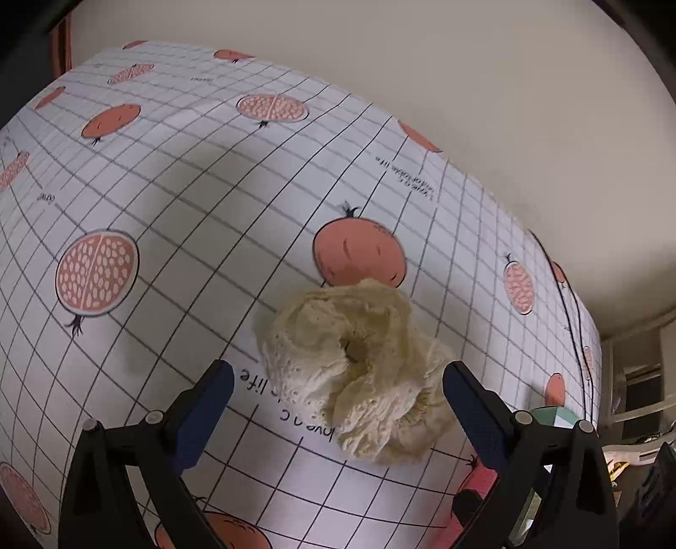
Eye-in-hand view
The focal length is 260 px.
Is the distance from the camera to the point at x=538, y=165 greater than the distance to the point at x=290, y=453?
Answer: yep
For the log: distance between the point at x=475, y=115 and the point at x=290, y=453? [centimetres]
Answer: about 38.8 cm
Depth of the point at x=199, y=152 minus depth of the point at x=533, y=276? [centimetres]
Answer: about -9.8 cm
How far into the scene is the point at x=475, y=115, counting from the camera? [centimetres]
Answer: about 24.0 cm
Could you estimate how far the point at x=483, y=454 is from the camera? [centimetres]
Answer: about 6.6 cm
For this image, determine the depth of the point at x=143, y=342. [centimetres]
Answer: about 10.9 cm
